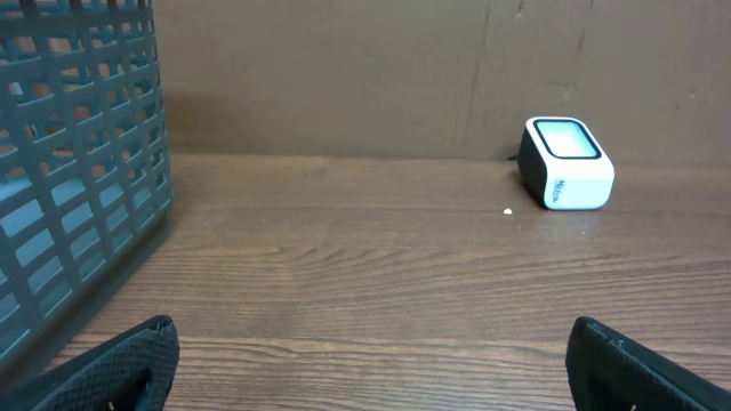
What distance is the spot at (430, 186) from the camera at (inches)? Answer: 21.0
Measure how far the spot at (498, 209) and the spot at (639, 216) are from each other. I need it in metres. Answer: 0.180
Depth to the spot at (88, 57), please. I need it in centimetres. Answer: 26.0
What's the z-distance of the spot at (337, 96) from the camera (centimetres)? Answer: 58.7
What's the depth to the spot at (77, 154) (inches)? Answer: 10.2
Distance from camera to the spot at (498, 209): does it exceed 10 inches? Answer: yes
